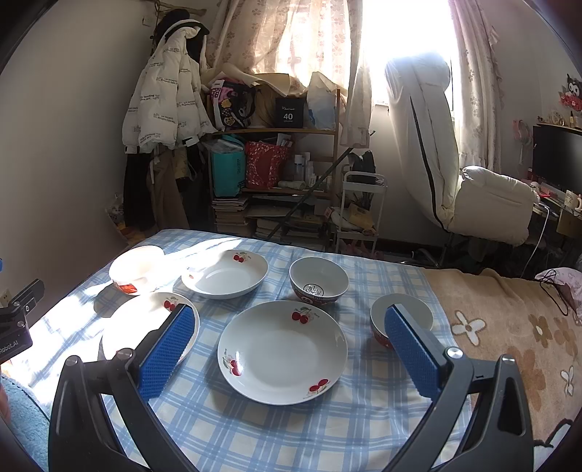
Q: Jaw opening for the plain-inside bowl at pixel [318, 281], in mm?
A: roughly 112 millimetres
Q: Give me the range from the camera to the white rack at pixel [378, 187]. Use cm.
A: 87.9 centimetres or so.
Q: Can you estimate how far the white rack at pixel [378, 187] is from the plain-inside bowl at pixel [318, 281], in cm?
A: About 61.5 centimetres apart.
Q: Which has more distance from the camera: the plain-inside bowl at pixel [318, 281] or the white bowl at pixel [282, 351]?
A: The plain-inside bowl is further away.
